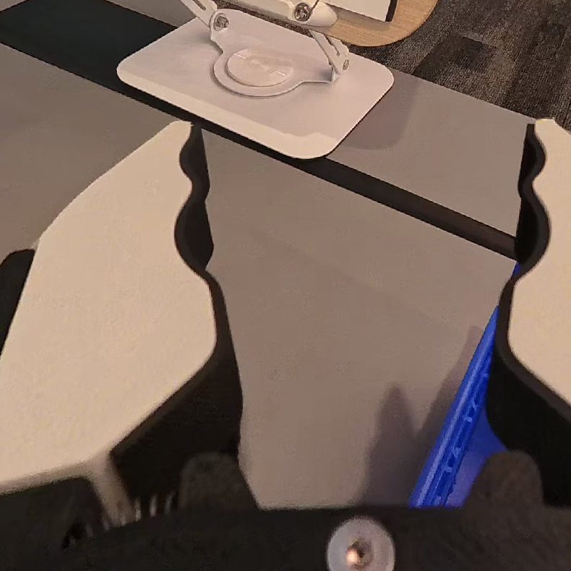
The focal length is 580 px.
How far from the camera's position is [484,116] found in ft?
1.656

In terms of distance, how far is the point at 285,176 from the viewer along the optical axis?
0.457 meters

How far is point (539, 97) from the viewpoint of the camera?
170.0 cm

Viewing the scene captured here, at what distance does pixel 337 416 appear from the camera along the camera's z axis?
34.6cm

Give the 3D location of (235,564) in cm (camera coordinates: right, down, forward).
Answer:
(-0.3, 2.2, 5.8)

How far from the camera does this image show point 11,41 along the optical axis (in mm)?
560

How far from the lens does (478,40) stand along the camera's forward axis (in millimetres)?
1898

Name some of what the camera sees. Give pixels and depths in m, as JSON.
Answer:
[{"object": "stand", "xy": [254, 69], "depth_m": 0.522}]

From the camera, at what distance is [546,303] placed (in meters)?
0.078

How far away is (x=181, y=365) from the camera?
0.256 feet
